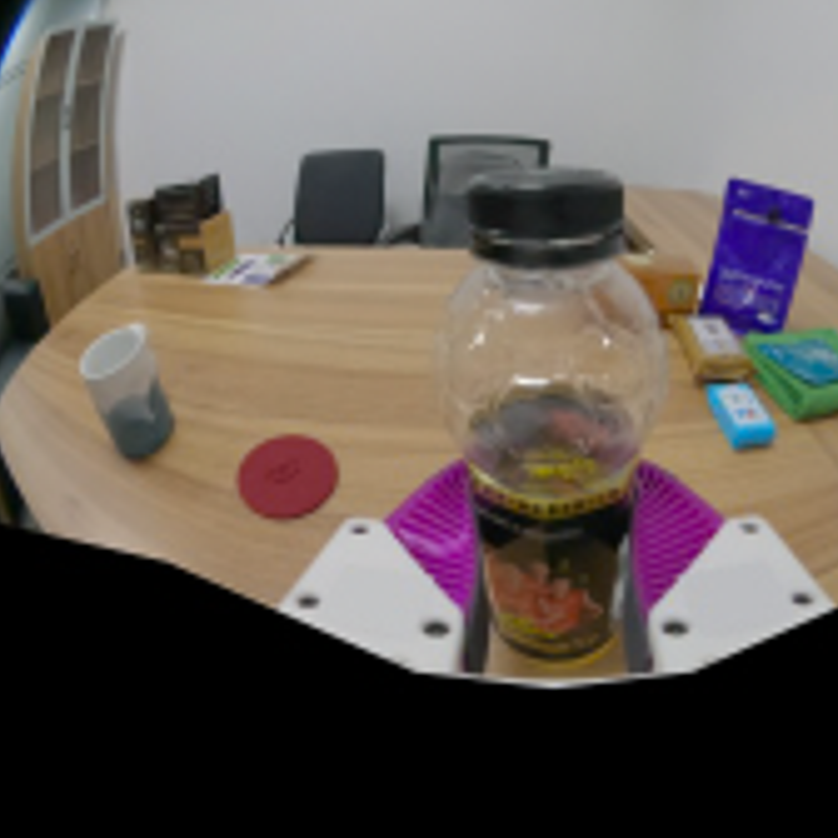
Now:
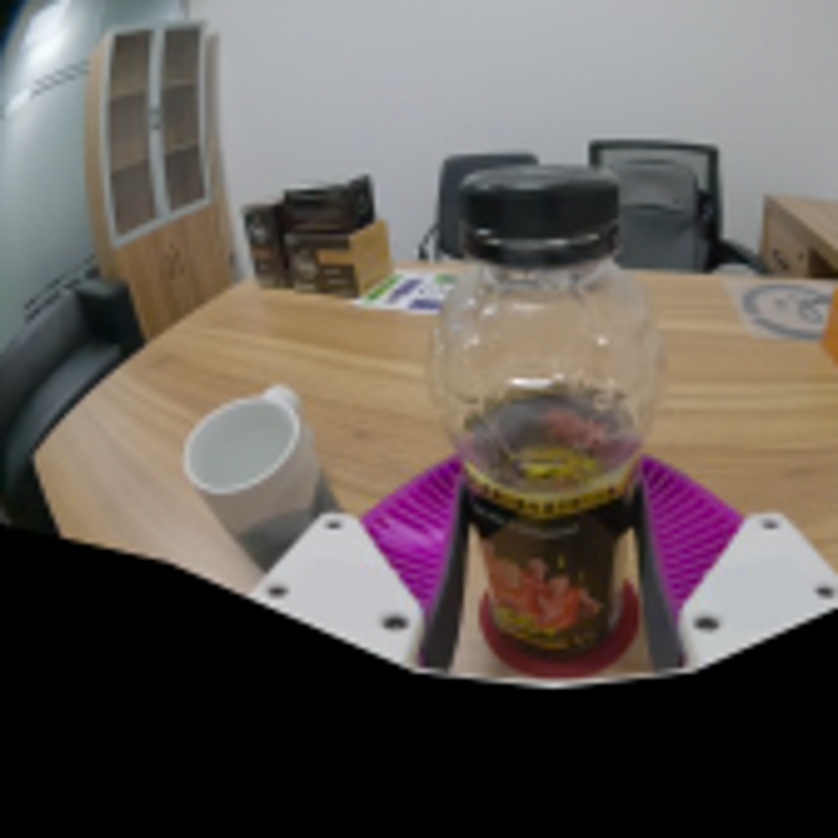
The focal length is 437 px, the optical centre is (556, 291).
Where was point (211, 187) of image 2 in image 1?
[106, 185]
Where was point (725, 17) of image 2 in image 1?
[575, 17]
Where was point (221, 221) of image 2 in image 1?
[112, 219]
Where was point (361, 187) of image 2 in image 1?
[211, 182]
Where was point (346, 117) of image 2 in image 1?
[222, 115]
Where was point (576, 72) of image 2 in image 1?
[427, 71]
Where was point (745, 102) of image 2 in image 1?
[587, 98]
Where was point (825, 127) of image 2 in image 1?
[668, 120]
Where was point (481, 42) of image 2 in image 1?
[344, 43]
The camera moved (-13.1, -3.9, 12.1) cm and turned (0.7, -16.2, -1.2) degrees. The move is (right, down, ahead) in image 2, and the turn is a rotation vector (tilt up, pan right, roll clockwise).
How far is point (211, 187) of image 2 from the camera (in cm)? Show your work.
In image 1: (106, 185)
Lens distortion: too large to triangulate
Depth by eye ≈ 190.8 cm
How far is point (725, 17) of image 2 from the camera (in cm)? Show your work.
In image 1: (575, 17)
Lens distortion: too large to triangulate
Depth by eye ≈ 138.9 cm
